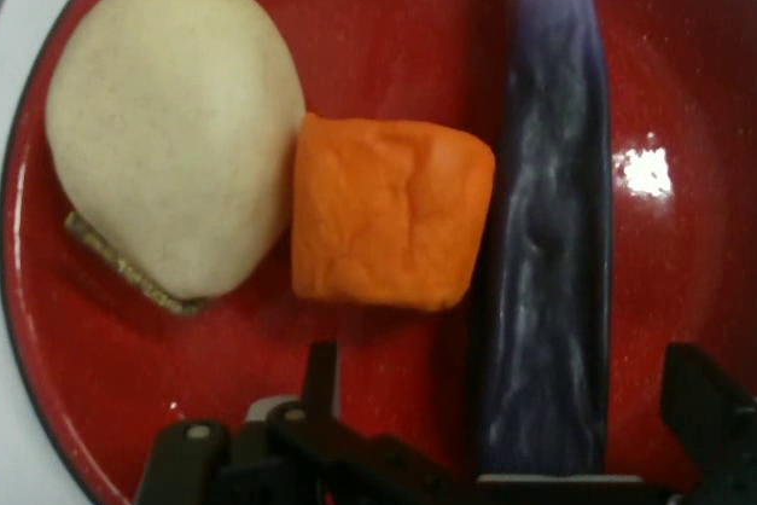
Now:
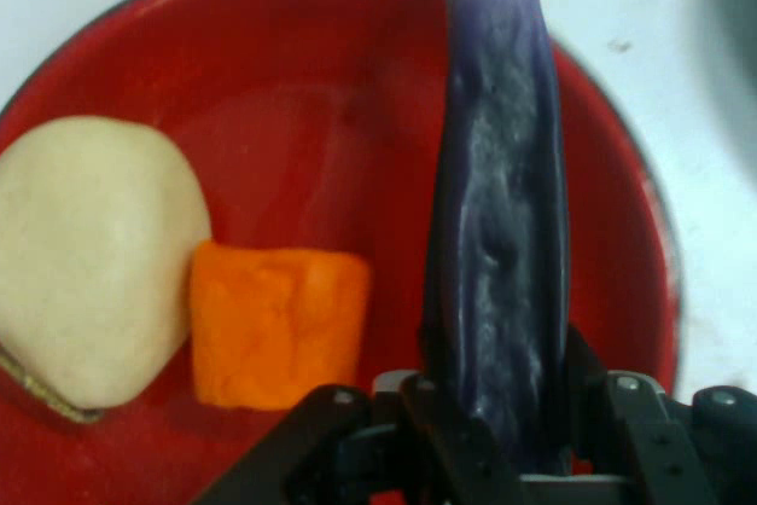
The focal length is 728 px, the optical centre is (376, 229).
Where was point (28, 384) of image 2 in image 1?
[121, 268]
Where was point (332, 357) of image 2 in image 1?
[452, 247]
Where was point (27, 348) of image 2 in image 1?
[117, 227]
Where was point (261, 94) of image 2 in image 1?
out of view
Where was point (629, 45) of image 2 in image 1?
out of view
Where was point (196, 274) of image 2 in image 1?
[302, 150]
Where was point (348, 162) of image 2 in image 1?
[456, 53]
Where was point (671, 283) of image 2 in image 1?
out of view
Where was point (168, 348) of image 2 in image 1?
[265, 239]
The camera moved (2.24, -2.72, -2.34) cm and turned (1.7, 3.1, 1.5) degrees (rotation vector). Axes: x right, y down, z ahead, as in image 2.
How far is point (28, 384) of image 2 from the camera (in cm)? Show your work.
Match in image 1: (121, 268)
Lens distortion: small
Without the rotation = (121, 268) rotated by (-1.7, -3.1, -1.5) degrees = (77, 298)
Shift in y = 298 - 384 = -86 px
Pixels from centre = 298 - 229 = 69 px
Depth = (focal length · move down - pixels from centre · move ahead) / shift = (728 · (-2.72) - 69 · (-2.34)) / (-86) = (-1980.16 - (-161.46)) / (-86) = -1818.7 / (-86) = 21.1 cm
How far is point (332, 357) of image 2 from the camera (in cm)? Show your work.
Match in image 1: (452, 247)
Lens distortion: small
Without the rotation = (452, 247) rotated by (-1.7, -3.1, -1.5) degrees = (413, 267)
Shift in y = 267 - 357 = -90 px
Pixels from centre = 267 - 229 = 38 px
Depth = (focal length · move down - pixels from centre · move ahead) / shift = (728 · (-2.72) - 38 · (-2.34)) / (-90) = (-1980.16 - (-88.92)) / (-90) = -1891.24 / (-90) = 21.0 cm
